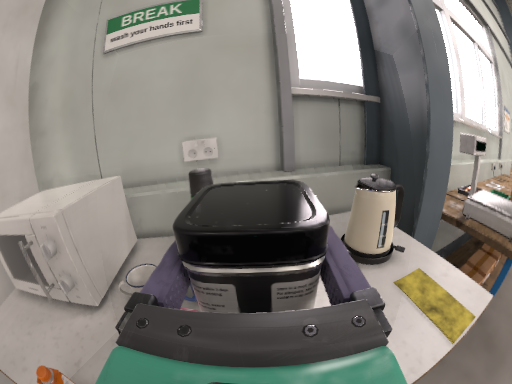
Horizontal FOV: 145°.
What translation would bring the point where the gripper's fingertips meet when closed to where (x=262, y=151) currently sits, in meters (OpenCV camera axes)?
(0.028, -0.195, 0.687)

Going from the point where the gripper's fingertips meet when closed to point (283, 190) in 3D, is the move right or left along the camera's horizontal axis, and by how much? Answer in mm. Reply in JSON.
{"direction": "right", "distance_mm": 18}

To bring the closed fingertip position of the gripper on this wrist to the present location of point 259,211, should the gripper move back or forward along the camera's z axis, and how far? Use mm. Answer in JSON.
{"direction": "back", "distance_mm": 67}

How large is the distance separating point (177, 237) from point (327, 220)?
0.222 feet

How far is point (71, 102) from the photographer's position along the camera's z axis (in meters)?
0.609

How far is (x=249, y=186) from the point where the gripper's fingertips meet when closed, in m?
0.036

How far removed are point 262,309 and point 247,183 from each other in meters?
0.086

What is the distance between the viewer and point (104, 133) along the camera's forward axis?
27.50 inches

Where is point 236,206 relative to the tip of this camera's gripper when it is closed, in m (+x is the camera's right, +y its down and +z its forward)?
(-0.010, -0.014, -0.059)

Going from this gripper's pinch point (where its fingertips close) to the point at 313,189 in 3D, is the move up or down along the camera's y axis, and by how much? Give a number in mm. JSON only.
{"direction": "up", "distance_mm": 32}

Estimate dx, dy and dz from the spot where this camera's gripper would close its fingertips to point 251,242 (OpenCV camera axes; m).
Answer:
(-0.002, -0.001, -0.086)

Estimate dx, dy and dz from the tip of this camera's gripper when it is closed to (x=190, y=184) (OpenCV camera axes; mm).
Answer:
(-186, -43, 387)

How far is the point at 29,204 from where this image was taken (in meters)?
0.342

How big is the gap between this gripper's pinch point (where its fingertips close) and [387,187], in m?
0.447

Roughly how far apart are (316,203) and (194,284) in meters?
0.077

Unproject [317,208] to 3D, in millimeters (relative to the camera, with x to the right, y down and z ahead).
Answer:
(30, 8, 96)

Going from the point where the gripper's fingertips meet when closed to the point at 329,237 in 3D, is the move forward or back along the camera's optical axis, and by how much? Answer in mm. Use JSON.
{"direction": "back", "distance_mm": 55}

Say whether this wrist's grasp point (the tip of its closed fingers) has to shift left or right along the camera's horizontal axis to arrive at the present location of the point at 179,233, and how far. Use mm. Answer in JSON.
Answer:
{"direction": "left", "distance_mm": 33}

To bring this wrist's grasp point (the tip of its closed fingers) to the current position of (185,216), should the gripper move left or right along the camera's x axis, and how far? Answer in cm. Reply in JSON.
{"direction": "left", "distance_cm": 3.5}

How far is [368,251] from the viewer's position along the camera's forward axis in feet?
1.608
